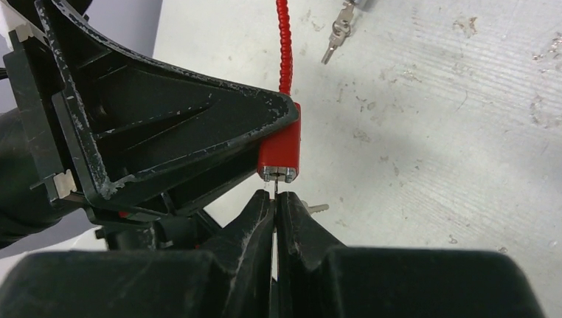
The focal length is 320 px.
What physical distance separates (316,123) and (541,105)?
207mm

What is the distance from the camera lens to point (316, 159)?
0.377 meters

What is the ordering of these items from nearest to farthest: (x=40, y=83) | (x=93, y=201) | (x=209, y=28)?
(x=93, y=201) < (x=40, y=83) < (x=209, y=28)

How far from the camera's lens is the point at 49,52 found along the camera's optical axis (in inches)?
5.64

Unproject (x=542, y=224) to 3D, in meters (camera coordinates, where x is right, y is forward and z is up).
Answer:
(0.200, 0.242, -0.050)

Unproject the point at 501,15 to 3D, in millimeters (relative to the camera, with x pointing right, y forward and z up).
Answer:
(175, 249, 113)

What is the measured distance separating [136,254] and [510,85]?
29.9cm

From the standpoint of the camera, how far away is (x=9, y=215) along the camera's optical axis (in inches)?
5.60

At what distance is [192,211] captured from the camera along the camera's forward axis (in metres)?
0.186

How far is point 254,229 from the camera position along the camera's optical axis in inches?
3.74

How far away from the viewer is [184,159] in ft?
0.411

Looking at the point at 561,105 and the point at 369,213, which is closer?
the point at 561,105

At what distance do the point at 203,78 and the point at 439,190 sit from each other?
240 millimetres

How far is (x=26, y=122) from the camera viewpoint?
127 mm

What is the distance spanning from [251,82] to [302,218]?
36.2 cm

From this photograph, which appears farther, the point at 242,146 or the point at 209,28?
the point at 209,28

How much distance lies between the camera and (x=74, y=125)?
0.398 feet
